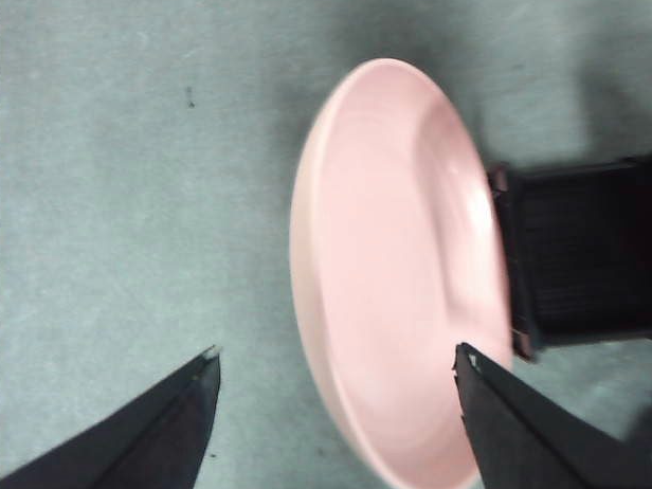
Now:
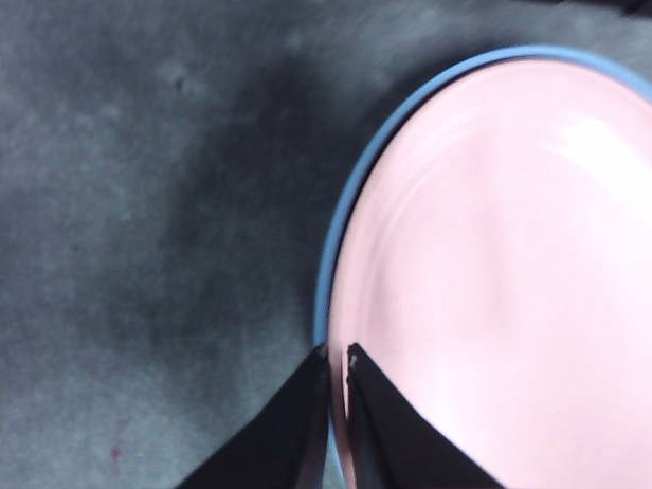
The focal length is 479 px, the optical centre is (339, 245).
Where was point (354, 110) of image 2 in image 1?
[632, 421]
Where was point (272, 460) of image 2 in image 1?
on the gripper
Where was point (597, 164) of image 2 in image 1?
out of view
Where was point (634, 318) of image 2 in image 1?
out of view
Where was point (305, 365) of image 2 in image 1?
on the gripper
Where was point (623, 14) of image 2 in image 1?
out of view
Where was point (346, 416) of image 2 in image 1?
on the gripper
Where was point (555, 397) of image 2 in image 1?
out of view
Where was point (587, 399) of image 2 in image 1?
out of view
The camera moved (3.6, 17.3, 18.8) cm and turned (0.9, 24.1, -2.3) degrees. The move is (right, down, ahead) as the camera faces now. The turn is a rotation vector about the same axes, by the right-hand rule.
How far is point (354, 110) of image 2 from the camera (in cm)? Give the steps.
In image 1: (632, 421)
Lens distortion: small
With the camera's turn undone = (632, 421) rotated by (-0.9, -24.1, 2.3) degrees = (396, 411)
Parallax in y = 411 - 110 = 301 px
Pixels from centre = 411 - 245 = 166 px
Depth = (focal length · move down - pixels from centre · move ahead) / parallax = (479 · 17.3 - 166 · 18.8) / 301 = (8286.7 - 3120.8) / 301 = 5165.9 / 301 = 17.2 cm
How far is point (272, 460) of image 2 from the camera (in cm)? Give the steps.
In image 1: it moves with the camera, so can't triangulate
Depth ≈ 7.5 cm
